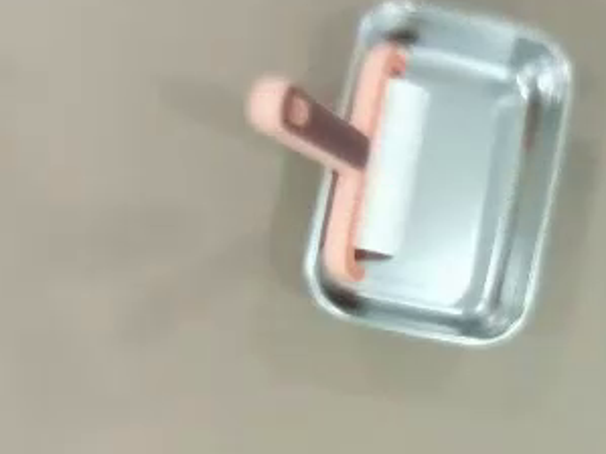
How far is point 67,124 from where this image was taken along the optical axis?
0.458 metres

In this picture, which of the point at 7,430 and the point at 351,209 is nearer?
the point at 351,209

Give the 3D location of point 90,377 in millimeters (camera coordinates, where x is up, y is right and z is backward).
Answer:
(-94, -137, -451)

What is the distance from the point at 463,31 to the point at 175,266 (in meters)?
0.224

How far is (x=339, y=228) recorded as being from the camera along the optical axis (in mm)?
396

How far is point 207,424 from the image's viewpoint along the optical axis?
0.450 meters

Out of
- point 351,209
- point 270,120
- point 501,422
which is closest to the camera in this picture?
point 270,120

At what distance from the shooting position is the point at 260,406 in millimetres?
450

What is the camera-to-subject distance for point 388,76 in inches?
16.04

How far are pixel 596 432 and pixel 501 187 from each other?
0.577ft

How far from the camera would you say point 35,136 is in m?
0.458

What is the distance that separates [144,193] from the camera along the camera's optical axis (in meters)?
0.456

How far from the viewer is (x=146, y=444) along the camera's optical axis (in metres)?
0.449

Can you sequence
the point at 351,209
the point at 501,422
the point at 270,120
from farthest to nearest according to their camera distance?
1. the point at 501,422
2. the point at 351,209
3. the point at 270,120

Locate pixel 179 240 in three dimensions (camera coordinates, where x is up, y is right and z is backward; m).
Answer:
(-0.008, -0.077, -0.454)

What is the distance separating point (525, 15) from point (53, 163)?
32.1 cm

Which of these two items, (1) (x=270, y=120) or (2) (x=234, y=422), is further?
(2) (x=234, y=422)

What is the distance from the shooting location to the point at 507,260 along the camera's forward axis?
44.0cm

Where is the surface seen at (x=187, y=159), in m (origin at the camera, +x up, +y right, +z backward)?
(0.043, -0.073, -0.457)

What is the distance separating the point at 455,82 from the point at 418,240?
0.104 m

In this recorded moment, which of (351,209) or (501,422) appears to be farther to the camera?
(501,422)

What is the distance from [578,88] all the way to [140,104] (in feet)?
0.930

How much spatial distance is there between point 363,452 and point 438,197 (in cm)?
16.8
